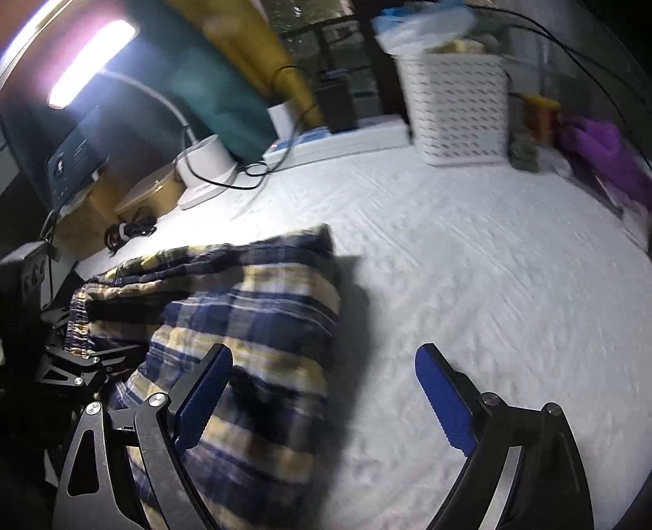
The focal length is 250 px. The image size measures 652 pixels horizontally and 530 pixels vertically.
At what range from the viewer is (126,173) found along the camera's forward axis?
1.209 feet

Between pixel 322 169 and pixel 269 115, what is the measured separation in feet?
0.409

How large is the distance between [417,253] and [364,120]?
0.221m

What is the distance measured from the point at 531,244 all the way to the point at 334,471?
17.4cm

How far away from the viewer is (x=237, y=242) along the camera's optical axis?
22.1 centimetres

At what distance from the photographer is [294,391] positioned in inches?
3.88

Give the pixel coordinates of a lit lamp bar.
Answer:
[91, 61]

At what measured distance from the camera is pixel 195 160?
1.030 feet

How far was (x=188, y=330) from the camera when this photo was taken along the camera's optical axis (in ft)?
0.419

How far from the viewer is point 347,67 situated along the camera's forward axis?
0.680 ft

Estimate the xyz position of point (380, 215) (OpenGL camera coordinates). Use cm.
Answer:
(4.4, 5.0, -18.5)

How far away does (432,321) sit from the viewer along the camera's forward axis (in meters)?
0.121

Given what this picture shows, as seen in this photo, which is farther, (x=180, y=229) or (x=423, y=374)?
(x=180, y=229)

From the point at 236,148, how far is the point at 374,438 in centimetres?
38.4

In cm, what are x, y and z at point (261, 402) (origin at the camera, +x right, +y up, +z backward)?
(-2.7, -5.3, -9.9)

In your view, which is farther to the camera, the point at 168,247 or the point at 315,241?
the point at 168,247

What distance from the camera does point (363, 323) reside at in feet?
0.437

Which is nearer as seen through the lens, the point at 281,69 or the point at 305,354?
the point at 305,354
